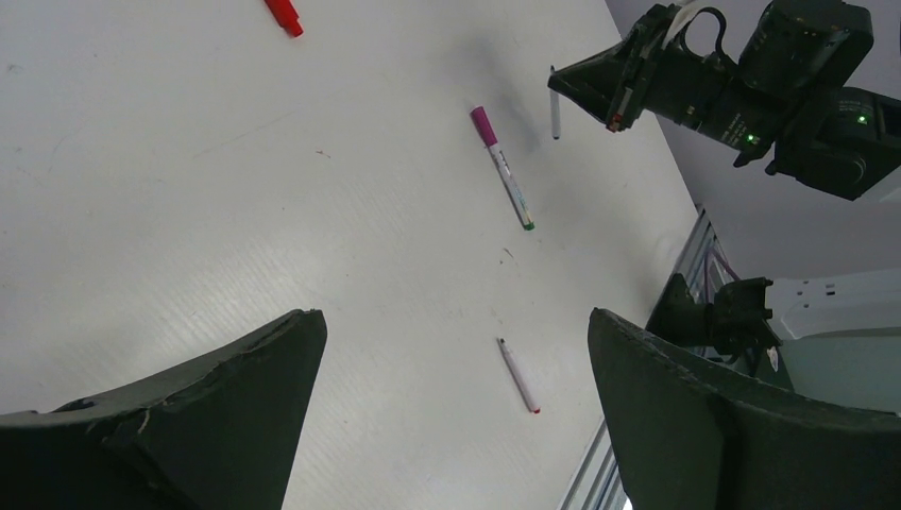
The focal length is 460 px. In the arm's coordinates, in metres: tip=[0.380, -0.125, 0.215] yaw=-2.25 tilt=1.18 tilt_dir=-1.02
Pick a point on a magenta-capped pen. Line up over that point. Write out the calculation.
Magenta-capped pen: pixel (479, 117)
Where the gripper would land: (264, 329)
Error right in the image ~ 0.199 m
Error up in the image ~ 0.220 m
Image right, in the arm's axes = (cos(yaw), sin(yaw)) = (cos(-2.25), sin(-2.25)) = (-0.628, -0.778)
Image up, in the arm's axes = (-sin(yaw), cos(yaw)) = (0.778, -0.628)
Move = error right * image right + error up * image up = 0.199 * (-0.628, -0.778) + 0.220 * (0.778, -0.628) = (0.046, -0.293) m
Goal = tip + move = (0.380, -0.125) + (0.046, -0.293) = (0.426, -0.418) m
Length of the move = sqrt(0.046**2 + (-0.293)**2) = 0.297 m
Lined up already (within 0.02 m)? 0.297 >= 0.02, so no
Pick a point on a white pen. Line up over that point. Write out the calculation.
White pen: pixel (505, 350)
Where the gripper would land: (264, 329)
Error right in the image ~ 0.227 m
Error up in the image ~ -0.014 m
Image right, in the arm's axes = (cos(yaw), sin(yaw)) = (cos(-2.25), sin(-2.25)) = (-0.628, -0.778)
Image up, in the arm's axes = (-sin(yaw), cos(yaw)) = (0.778, -0.628)
Move = error right * image right + error up * image up = 0.227 * (-0.628, -0.778) + (-0.014) * (0.778, -0.628) = (-0.153, -0.168) m
Goal = tip + move = (0.380, -0.125) + (-0.153, -0.168) = (0.227, -0.293) m
Length of the move = sqrt((-0.153)**2 + (-0.168)**2) = 0.227 m
Lined up already (within 0.02 m)? 0.227 >= 0.02, so no
